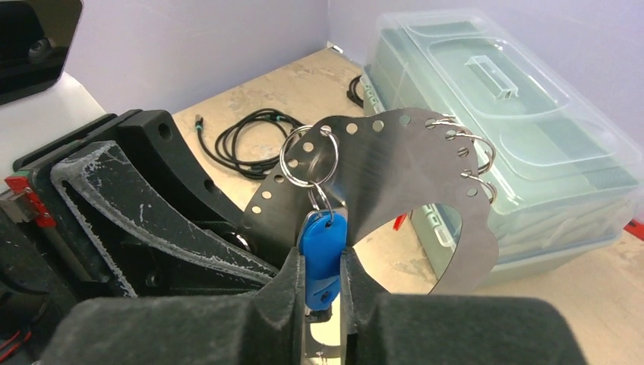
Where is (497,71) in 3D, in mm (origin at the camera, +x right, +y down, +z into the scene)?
(223, -153, 431)

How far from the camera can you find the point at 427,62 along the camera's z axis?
0.445 meters

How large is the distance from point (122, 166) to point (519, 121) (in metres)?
0.389

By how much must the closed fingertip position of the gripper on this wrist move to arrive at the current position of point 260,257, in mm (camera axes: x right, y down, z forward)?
(-29, 6, 4)

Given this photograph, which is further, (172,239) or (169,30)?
(169,30)

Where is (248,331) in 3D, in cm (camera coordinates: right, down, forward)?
(-0.9, 1.6, 3.5)

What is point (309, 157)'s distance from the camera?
0.412 ft

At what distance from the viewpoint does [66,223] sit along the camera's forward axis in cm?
11.2

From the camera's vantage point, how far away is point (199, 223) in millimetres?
152

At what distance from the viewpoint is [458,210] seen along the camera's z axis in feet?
0.444

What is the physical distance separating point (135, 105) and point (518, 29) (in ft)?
2.332

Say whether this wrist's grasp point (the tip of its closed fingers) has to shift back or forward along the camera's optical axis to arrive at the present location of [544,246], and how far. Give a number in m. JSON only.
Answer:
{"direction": "forward", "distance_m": 0.216}

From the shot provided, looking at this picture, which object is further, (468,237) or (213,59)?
(213,59)

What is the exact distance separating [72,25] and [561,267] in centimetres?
60.7

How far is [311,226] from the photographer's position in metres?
0.128

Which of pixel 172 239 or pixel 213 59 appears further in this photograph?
pixel 213 59

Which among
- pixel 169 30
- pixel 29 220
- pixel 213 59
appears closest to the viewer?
pixel 29 220

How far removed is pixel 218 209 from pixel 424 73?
1.205 ft

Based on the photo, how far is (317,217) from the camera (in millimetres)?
129

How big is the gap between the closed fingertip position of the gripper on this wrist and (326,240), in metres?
0.017

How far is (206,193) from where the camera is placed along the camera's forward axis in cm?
15.3

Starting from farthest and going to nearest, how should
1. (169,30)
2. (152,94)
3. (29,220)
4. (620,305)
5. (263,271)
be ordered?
(152,94)
(169,30)
(620,305)
(263,271)
(29,220)

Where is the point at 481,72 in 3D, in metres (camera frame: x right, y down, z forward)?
(0.203, -0.151, 0.432)

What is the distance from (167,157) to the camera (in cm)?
14.1

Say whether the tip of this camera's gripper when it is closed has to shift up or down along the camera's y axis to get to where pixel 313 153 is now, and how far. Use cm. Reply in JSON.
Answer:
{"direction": "up", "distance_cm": 3.9}

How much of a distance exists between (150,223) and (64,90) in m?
0.065

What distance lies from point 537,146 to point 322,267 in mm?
313
